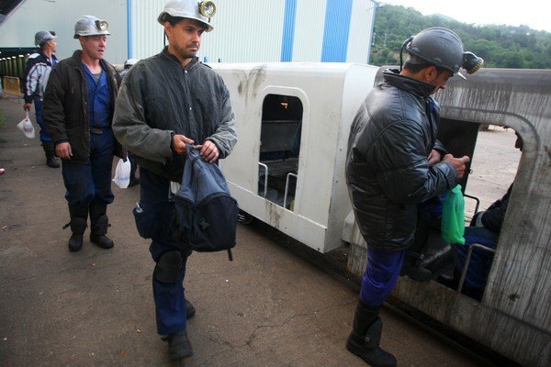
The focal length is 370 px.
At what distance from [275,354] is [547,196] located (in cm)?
188

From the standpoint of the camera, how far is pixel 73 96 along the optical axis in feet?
10.7

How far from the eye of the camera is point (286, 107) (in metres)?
5.02

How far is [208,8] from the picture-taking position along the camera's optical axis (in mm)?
2102

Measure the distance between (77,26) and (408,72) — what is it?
288 cm

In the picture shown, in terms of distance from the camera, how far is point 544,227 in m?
2.07

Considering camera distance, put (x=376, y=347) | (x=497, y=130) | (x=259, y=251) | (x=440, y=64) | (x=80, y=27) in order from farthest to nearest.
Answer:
1. (x=497, y=130)
2. (x=259, y=251)
3. (x=80, y=27)
4. (x=376, y=347)
5. (x=440, y=64)

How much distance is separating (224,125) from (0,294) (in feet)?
7.33

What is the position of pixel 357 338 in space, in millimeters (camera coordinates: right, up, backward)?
(545, -1027, -2473)

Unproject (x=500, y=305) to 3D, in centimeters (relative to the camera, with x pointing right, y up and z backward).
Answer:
(138, -75, -229)

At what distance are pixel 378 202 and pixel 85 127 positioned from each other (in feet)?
8.58

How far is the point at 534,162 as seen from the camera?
207 centimetres

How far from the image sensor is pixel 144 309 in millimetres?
2824

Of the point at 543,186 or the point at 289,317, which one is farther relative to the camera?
the point at 289,317

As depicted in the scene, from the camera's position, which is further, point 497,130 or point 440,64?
point 497,130

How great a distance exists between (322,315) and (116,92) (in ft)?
8.85

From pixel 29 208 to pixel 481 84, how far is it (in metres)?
4.98

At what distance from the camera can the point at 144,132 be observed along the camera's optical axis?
2.02m

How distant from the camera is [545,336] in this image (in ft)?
6.93

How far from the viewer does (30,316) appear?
8.70 feet

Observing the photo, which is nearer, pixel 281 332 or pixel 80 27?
pixel 281 332

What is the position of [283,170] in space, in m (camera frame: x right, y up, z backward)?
(0.09, 0.16, -4.51)

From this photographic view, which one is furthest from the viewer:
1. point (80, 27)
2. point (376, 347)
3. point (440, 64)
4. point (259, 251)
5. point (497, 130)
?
point (497, 130)
